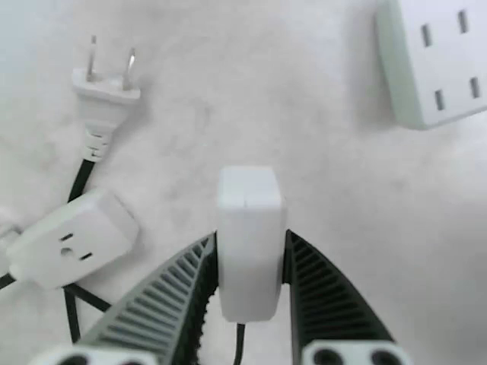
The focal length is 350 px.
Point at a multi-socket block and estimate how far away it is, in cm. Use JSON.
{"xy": [437, 57], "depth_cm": 11.2}
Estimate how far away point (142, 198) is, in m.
0.15
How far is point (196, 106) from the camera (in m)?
0.13
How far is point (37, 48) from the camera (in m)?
0.12
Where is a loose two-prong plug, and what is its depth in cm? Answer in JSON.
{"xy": [107, 90], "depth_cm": 12.8}
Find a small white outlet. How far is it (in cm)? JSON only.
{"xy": [72, 239], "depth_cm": 13.4}
